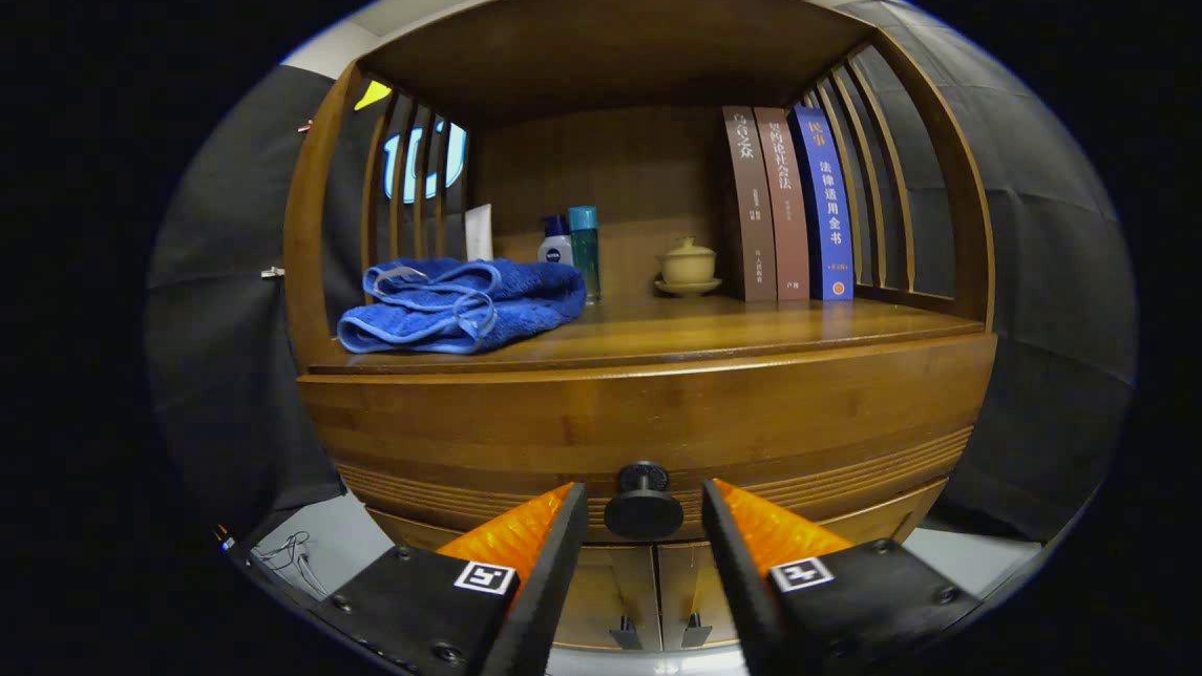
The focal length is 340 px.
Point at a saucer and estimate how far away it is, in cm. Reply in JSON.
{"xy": [688, 291], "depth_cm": 41.3}
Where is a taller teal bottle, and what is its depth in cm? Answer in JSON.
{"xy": [585, 249], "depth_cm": 41.6}
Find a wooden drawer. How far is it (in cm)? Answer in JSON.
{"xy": [648, 425], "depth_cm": 16.8}
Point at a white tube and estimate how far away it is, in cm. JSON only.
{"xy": [479, 232], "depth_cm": 40.7}
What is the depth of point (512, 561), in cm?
7.7
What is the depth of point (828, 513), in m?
0.174
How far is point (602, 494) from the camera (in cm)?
17.4
